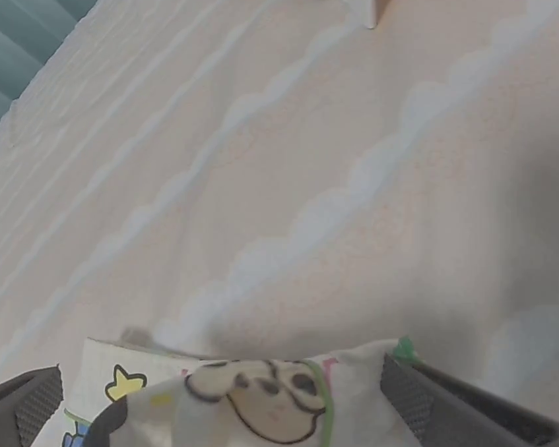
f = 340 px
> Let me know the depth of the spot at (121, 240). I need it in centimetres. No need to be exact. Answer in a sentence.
Relative to the camera, the spot at (121, 240) sits at a depth of 18 centimetres.
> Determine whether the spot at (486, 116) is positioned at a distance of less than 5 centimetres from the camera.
No
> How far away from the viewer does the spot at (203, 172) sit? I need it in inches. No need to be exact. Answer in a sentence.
The camera is separated from the spot at (203, 172) by 7 inches.
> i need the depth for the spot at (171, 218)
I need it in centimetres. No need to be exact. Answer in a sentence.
In this image, the depth of the spot at (171, 218) is roughly 17 centimetres.
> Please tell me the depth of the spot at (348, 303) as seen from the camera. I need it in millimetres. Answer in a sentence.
The depth of the spot at (348, 303) is 107 millimetres.
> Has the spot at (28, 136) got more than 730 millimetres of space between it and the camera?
No
